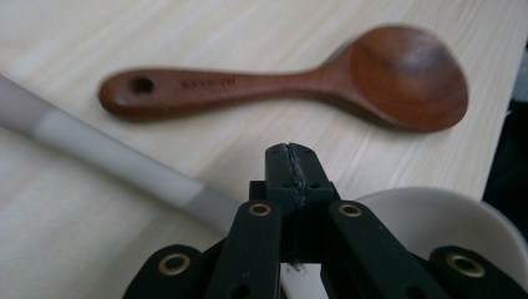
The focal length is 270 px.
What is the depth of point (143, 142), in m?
0.120
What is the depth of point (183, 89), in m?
0.118
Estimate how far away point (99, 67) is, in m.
0.124
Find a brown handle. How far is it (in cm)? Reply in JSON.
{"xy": [146, 94], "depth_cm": 11.3}
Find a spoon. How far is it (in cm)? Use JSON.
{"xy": [392, 80], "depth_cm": 16.6}
